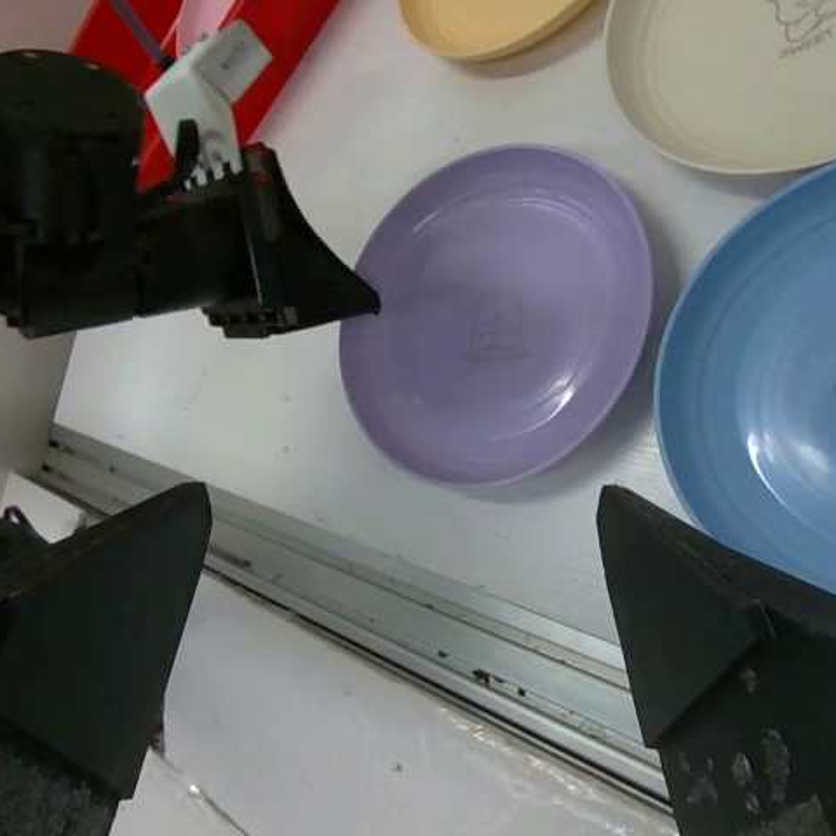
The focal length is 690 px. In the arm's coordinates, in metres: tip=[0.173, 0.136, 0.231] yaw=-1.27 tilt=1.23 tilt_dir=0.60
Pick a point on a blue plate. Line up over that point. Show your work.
Blue plate: pixel (812, 387)
Going straight down, the gripper lands at: (712, 548)
Offset right in the image ≈ 0.049 m
Offset up in the image ≈ 0.068 m
Image right, in the arm's axes = (cos(yaw), sin(yaw)) = (cos(-1.27), sin(-1.27)) = (0.296, -0.955)
Image up, in the arm's axes = (-sin(yaw), cos(yaw)) = (0.955, 0.296)
Move = offset right × image right + offset up × image up = 0.049 × (0.296, -0.955) + 0.068 × (0.955, 0.296) = (0.079, -0.027) m
Goal = tip + move = (0.173, 0.136) + (0.079, -0.027) = (0.252, 0.109) m
Distance to move = √(0.079² + (-0.027)²) = 0.083 m
Already lined up (within 0.02 m)? 0.083 ≥ 0.02, so no
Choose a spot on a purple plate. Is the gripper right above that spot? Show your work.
Purple plate: pixel (509, 265)
Going straight down, the gripper lands at: (712, 548)
Offset right in the image ≈ -0.101 m
Offset up in the image ≈ 0.171 m
Image right, in the arm's axes = (cos(yaw), sin(yaw)) = (cos(-1.27), sin(-1.27)) = (0.296, -0.955)
Image up, in the arm's axes = (-sin(yaw), cos(yaw)) = (0.955, 0.296)
Move = offset right × image right + offset up × image up = -0.101 × (0.296, -0.955) + 0.171 × (0.955, 0.296) = (0.133, 0.147) m
Goal = tip + move = (0.173, 0.136) + (0.133, 0.147) = (0.306, 0.283) m
Distance to move = √(0.133² + 0.147²) = 0.198 m
Lined up (within 0.02 m)? 0.198 ≥ 0.02, so no
